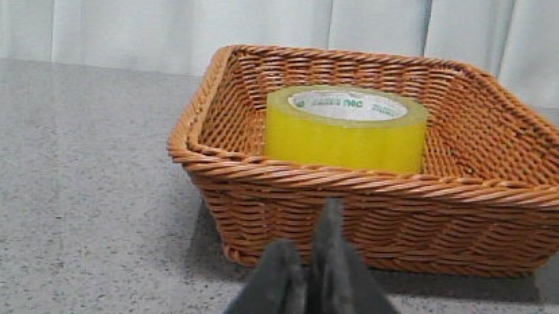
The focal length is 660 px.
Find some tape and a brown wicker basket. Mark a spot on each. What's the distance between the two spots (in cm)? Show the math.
Tape: at (346, 127), depth ≈ 40.2 cm
Brown wicker basket: at (508, 189), depth ≈ 31.9 cm
Gap in the image plane ≈ 8.0 cm
Depth gap = 40.2 − 31.9 = 8.3 cm
Straight-line distance = √(gap in the image plane² + depth gap²) = √(8.0² + 8.3²) = 11.5 cm
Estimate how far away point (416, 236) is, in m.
0.340
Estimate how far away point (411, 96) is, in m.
0.631
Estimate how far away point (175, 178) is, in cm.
46.5
